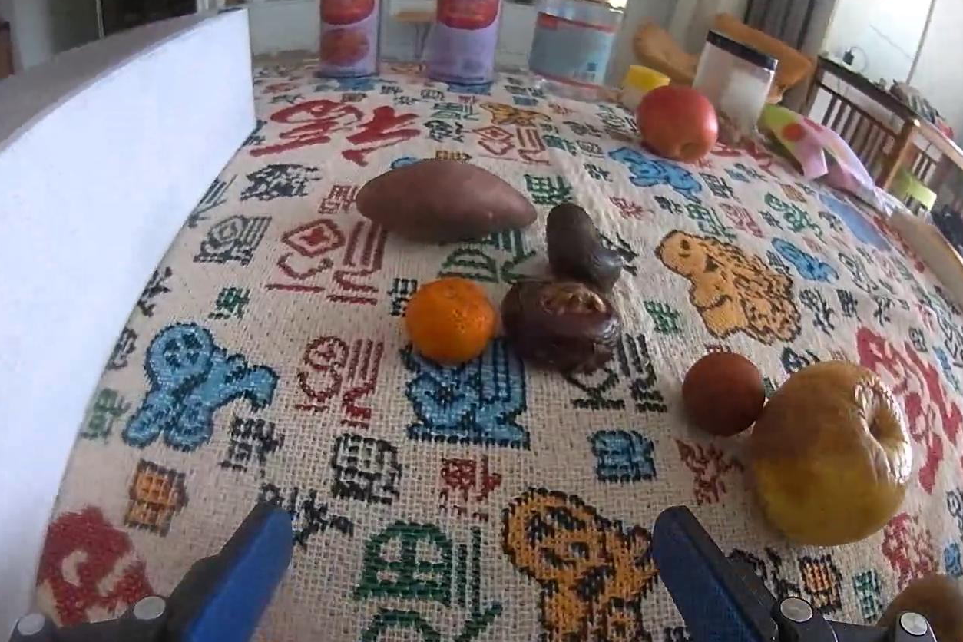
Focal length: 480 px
Moving at the same steady speed straight from the camera, which could the gripper reach first, the yellow apple near (833, 453) or the tangerine near (451, 319)?
=> the yellow apple
With left and right reversed by mistake, which of the yellow apple near (833, 453) or the sweet potato would be picked as 'the one on the right'?
=> the sweet potato
Would the red apple near (677, 123) get closer to the centre if the camera's view shifted right?
=> yes
For a grab at the centre of this view, which way should the robot correct to get the yellow apple near (833, 453), right or left?
=> right
If the robot shifts sideways to the camera's right, does it go toward or away from the red apple near (677, 123)?
=> toward
If an object at the centre and the small brown fruit near (723, 393) were listed from left to right, would the small brown fruit near (723, 393) be listed before or after the centre object?
=> after
